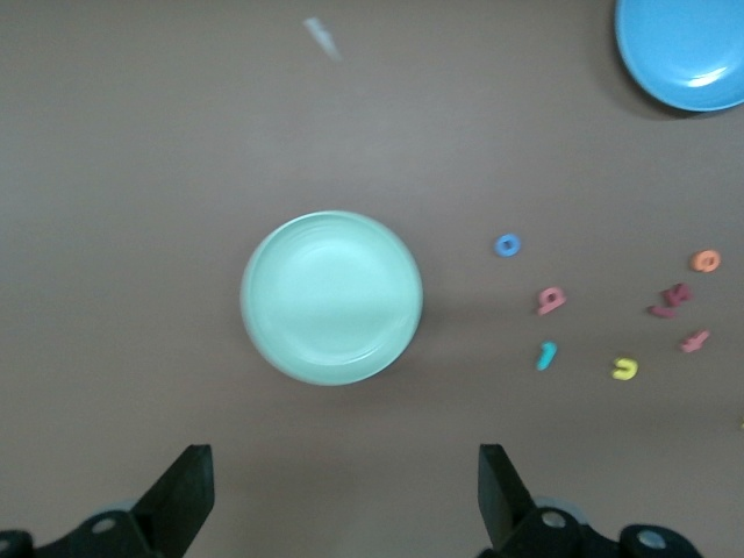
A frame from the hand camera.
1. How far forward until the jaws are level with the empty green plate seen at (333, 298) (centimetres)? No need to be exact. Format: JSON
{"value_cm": 36}
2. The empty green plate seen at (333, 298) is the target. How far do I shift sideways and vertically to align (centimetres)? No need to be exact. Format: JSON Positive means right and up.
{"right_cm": -4, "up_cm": 1}
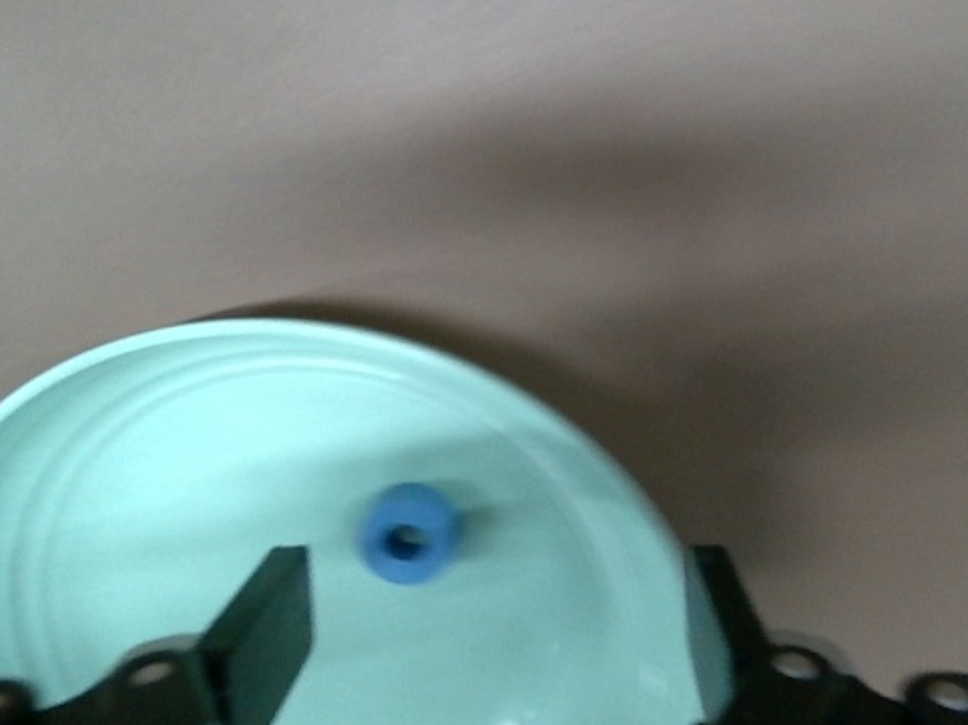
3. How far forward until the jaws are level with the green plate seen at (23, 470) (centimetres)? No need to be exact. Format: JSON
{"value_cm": 2}
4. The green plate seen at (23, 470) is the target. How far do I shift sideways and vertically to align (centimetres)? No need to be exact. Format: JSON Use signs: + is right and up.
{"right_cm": -11, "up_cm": 2}
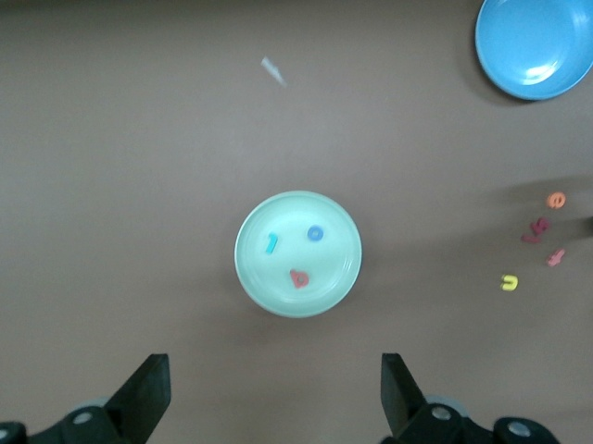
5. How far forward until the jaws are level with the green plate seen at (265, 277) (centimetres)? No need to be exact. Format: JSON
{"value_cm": 41}
